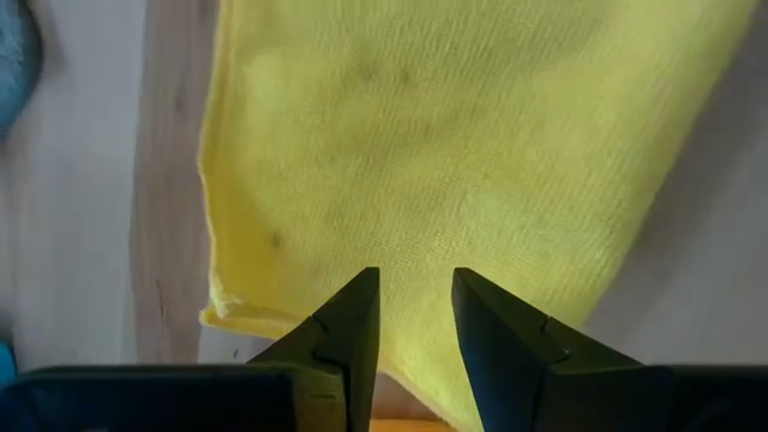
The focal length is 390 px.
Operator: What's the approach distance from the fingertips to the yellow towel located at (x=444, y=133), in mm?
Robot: About 33 millimetres.
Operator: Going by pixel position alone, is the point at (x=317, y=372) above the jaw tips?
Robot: No.
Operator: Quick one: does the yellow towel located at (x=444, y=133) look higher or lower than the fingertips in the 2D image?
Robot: Higher.
